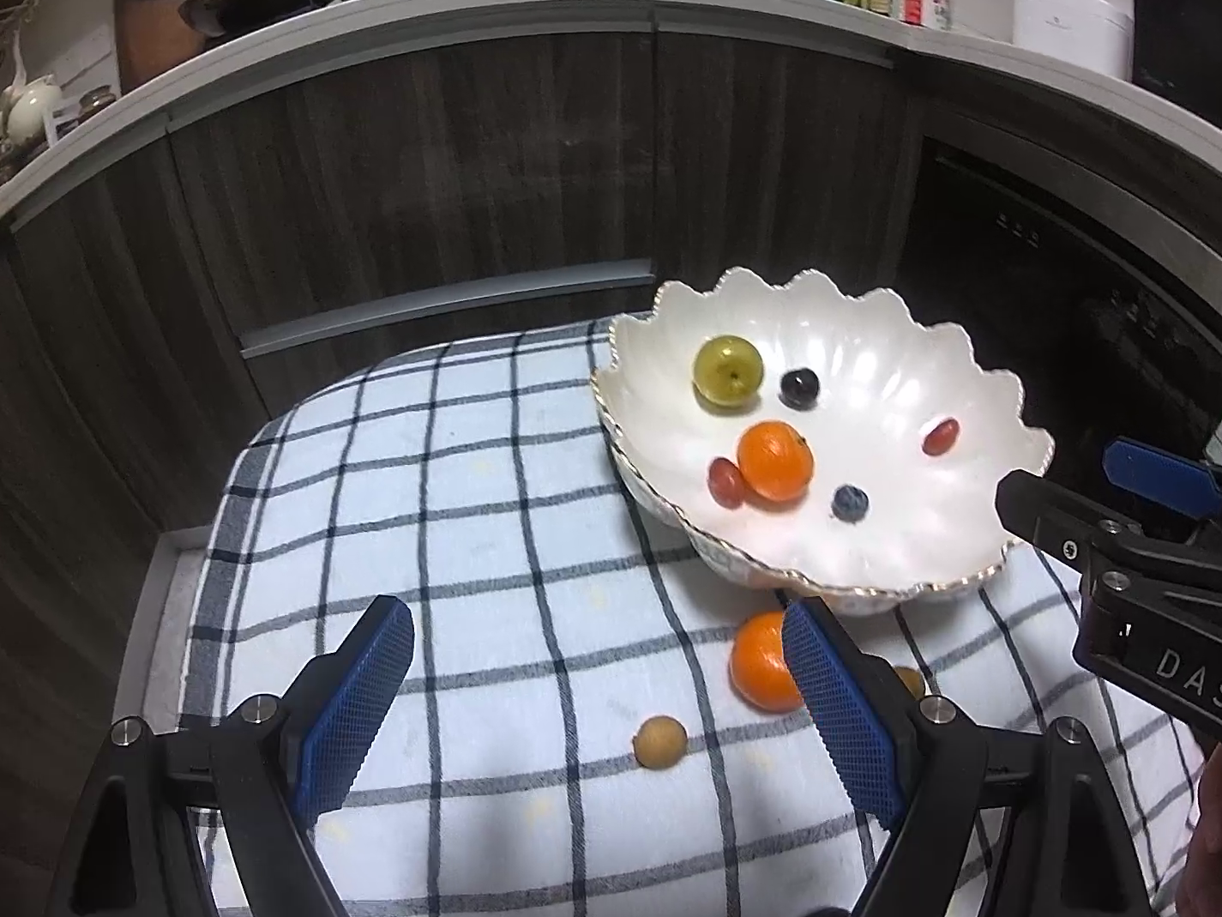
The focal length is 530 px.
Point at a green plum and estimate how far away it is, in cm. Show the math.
Location: (730, 370)
Endpoints: (728, 335), (728, 407)
Size in the image = 407 − 335 = 72 px
Real size ≈ 4.7 cm
Distance from the camera = focal length × real size ÷ size in the image = 530 × 4.7 ÷ 72 = 34.6 cm
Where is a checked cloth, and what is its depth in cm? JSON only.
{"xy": [501, 846], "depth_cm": 17.3}
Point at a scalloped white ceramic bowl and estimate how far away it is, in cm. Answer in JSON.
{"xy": [930, 536], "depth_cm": 26.4}
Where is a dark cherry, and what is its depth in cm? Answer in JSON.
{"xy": [797, 385], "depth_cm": 34.2}
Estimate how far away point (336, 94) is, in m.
0.42
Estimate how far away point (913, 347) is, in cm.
34.0
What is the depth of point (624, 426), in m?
0.29
